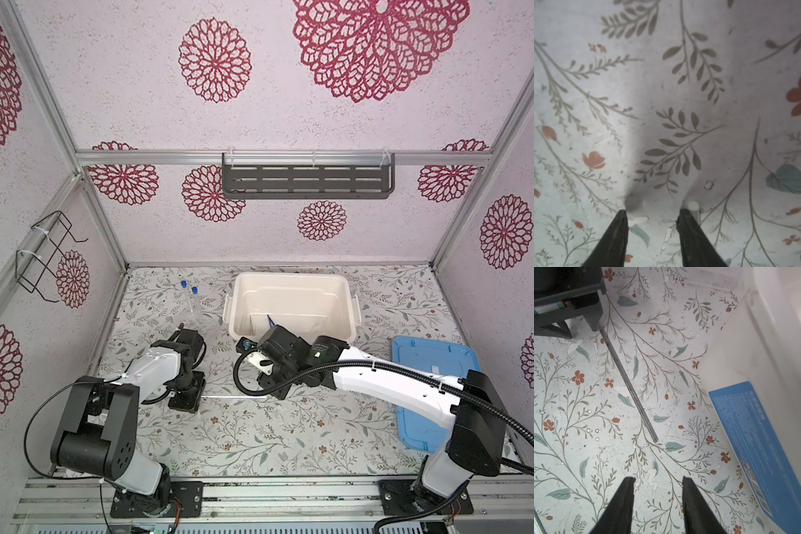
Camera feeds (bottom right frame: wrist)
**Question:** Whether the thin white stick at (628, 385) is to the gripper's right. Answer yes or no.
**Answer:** No.

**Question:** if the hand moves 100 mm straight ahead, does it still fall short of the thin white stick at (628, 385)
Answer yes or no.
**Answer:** Yes.

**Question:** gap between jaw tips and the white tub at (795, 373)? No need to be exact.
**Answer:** 9 cm.

